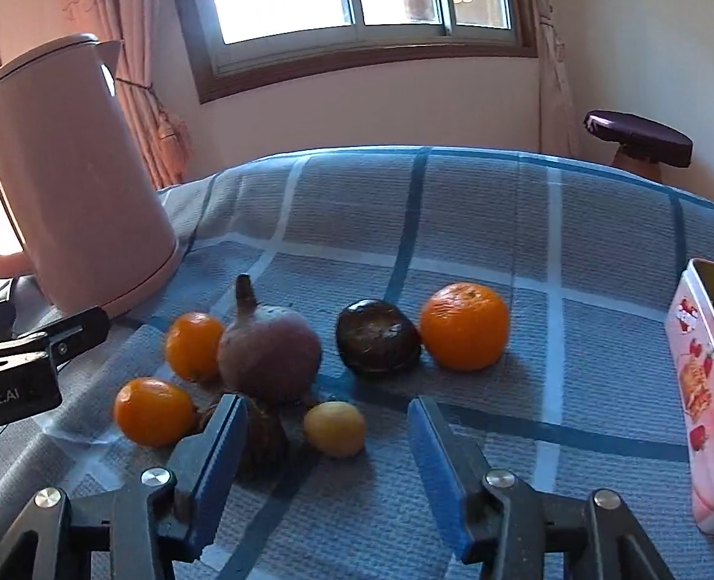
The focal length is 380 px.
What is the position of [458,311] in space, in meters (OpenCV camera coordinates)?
(0.048, 0.010, 0.178)

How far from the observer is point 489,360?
17.8 cm

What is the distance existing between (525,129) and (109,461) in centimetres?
225.1

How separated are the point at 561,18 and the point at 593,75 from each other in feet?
1.310

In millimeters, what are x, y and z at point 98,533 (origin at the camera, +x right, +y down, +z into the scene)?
(-55, 53, 56)

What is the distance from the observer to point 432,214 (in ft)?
0.879

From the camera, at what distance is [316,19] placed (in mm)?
1067

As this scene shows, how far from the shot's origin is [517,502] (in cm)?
6.8

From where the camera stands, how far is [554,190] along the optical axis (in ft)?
0.797

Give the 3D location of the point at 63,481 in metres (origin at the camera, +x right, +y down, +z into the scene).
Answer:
(-0.153, 0.101, 0.138)

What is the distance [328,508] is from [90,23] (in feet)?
3.289

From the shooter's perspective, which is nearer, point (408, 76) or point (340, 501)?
point (340, 501)

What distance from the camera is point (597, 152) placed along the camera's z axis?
6.254 feet

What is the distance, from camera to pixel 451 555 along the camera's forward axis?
0.374 feet

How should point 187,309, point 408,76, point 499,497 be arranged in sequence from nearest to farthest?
point 499,497
point 187,309
point 408,76

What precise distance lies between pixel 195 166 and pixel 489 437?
104.3 centimetres

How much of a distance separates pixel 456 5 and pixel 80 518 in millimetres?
2012

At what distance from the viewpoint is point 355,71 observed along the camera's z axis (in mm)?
1143

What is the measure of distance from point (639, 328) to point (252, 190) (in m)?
0.323

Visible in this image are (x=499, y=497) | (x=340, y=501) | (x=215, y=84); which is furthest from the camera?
(x=215, y=84)

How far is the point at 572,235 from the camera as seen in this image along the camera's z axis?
0.767 ft

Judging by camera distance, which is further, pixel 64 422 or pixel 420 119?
pixel 420 119
